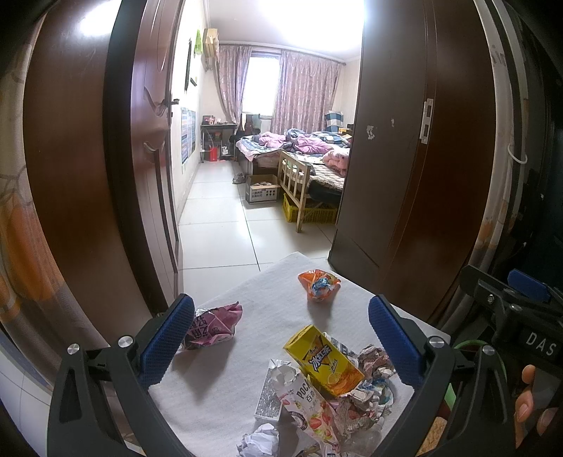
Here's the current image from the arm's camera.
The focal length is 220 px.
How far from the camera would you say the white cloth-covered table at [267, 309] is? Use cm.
48.1 centimetres
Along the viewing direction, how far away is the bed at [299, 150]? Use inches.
95.1 inches
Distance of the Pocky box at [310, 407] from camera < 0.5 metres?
yes
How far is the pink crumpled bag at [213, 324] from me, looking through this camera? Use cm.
35.0 centimetres
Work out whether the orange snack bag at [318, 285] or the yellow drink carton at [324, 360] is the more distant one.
the orange snack bag
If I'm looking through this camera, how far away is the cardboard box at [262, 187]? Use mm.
2142 millimetres
